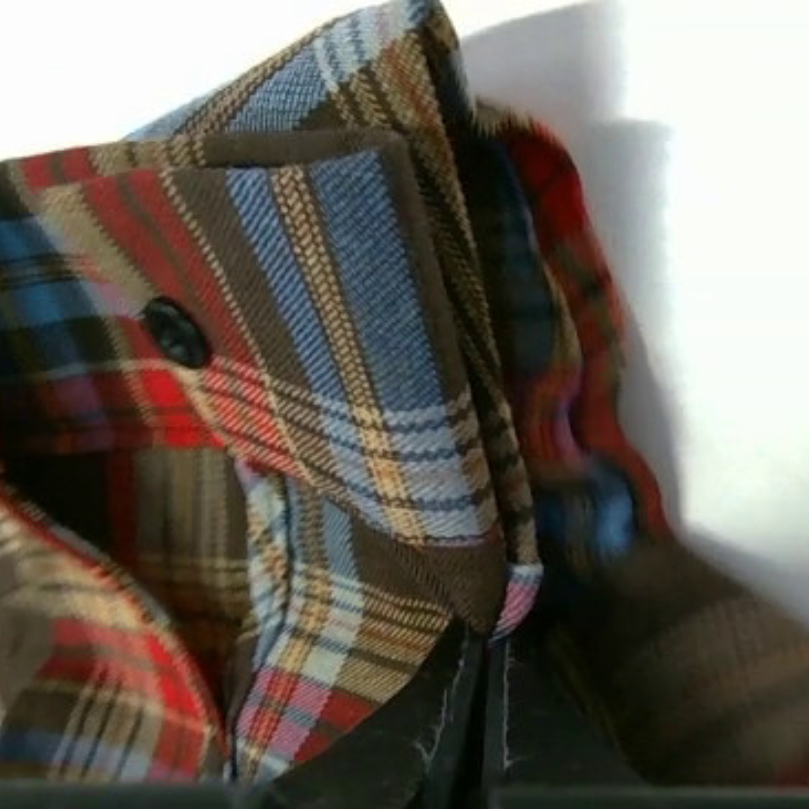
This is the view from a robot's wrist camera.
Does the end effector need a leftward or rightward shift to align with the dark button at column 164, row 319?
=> Left
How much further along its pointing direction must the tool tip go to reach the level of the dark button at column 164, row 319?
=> 2.6 cm
